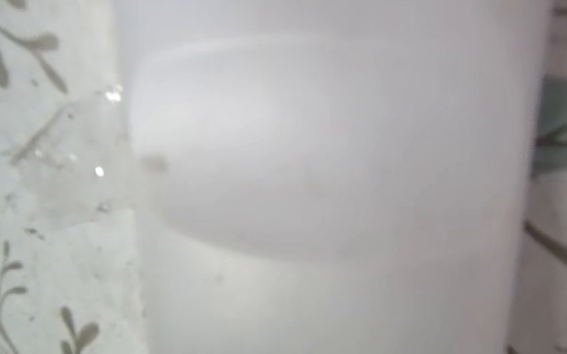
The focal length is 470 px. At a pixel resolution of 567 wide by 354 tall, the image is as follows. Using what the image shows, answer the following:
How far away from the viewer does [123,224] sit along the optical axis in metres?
0.088

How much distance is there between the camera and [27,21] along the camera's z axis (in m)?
0.082

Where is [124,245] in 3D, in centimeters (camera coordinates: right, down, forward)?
(-2.9, 1.2, 8.9)

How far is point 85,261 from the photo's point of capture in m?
0.092

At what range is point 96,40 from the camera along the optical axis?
8.0 cm

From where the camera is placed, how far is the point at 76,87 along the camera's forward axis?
83mm

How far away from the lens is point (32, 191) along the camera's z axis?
0.090 metres

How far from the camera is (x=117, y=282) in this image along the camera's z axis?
0.300 ft

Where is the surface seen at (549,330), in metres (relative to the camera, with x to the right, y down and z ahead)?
(0.046, 0.025, 0.075)

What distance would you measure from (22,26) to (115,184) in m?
0.027

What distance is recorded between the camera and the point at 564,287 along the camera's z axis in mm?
72

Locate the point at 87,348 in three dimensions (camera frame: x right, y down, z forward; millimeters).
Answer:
(-40, 34, 97)

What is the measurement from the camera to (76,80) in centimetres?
8.2

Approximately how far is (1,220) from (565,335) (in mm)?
105
